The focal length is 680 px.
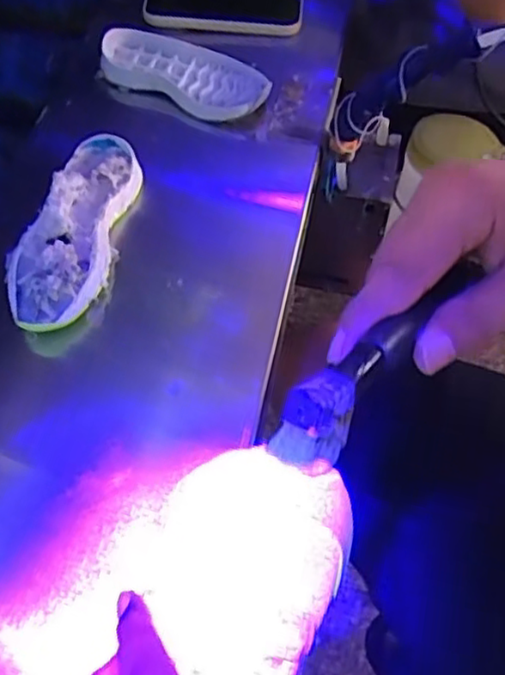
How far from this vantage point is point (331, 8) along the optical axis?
35.97 inches

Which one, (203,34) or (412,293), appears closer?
(412,293)

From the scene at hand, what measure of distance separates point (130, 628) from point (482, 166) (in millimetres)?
227

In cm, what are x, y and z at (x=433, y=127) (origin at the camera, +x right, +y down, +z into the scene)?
(16.0, -18.6, 60.1)

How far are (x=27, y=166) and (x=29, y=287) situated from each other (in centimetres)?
21.6

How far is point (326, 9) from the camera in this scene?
916mm

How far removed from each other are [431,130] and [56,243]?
346 mm

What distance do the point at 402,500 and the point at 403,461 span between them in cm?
3.4

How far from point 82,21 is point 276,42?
0.229 metres

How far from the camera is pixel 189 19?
0.637 metres

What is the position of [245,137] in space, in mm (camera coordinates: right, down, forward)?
(-6, -176, 586)

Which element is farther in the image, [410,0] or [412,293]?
[410,0]

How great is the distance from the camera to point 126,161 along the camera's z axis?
52.6 centimetres

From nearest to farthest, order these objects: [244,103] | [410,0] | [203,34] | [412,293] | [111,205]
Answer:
[412,293], [111,205], [244,103], [203,34], [410,0]

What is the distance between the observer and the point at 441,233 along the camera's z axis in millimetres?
276

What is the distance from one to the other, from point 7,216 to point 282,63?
0.297 metres

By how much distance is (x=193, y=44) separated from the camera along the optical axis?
2.056ft

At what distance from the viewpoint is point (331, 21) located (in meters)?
0.941

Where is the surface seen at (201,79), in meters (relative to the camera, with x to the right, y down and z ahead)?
(-0.047, -0.237, 0.607)

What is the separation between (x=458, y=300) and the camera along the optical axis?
0.928 ft

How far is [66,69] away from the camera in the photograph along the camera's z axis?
0.665 metres

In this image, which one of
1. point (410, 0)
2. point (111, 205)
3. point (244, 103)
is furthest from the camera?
point (410, 0)

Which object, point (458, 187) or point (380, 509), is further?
point (380, 509)
